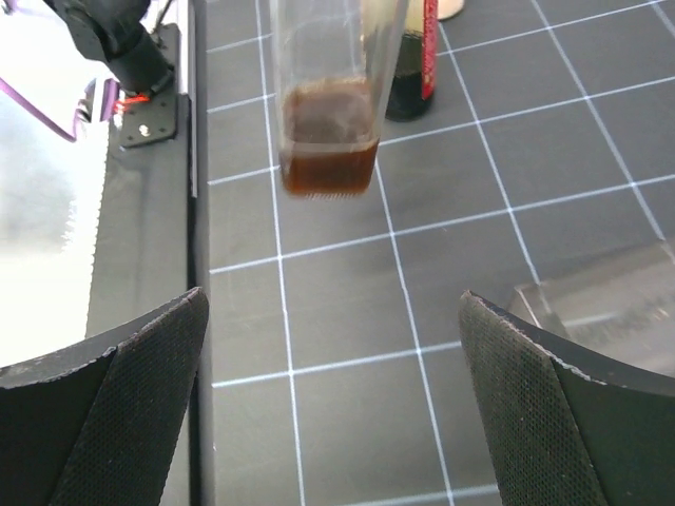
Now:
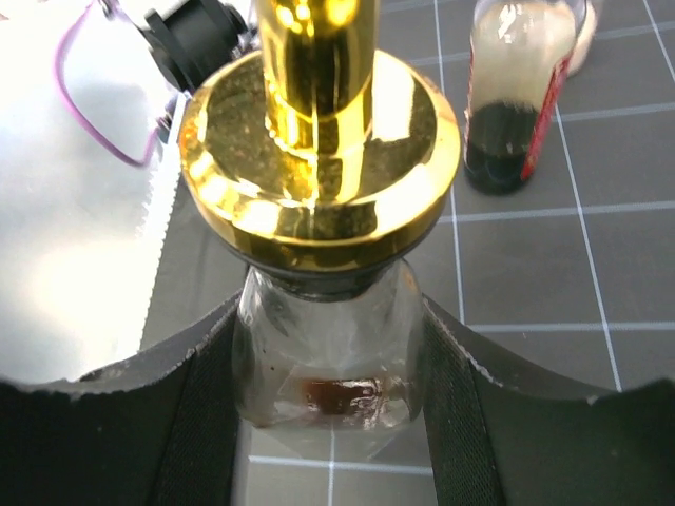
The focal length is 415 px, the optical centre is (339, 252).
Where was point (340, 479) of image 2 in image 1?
[301, 382]
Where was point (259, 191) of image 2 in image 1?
moved
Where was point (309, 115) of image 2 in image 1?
out of view
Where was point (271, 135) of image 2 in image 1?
out of view
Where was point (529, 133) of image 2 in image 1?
[420, 52]
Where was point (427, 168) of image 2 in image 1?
moved
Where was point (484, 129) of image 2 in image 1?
hidden
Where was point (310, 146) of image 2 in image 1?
out of view
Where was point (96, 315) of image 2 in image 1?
[38, 290]
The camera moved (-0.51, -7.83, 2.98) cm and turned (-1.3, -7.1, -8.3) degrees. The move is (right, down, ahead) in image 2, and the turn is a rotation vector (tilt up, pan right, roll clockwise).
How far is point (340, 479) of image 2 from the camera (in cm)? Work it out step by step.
Match in image 1: (301, 382)
Lens distortion: small
Without the rotation = (301, 382) rotated by (1.3, 7.1, 8.3) degrees = (335, 368)
Parallax in y = 368 - 479 = -111 px
Pixels from centre = 368 - 252 = 116 px
Depth = (focal length * move down - pixels from centre * move ahead) / parallax = (415 * (-7.83) - 116 * 2.98) / (-111) = (-3249.45 - 345.68) / (-111) = -3595.13 / (-111) = 32.4 cm
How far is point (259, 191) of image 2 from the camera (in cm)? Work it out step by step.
Match in image 1: it moved, so can't triangulate
Depth ≈ 6.5 cm
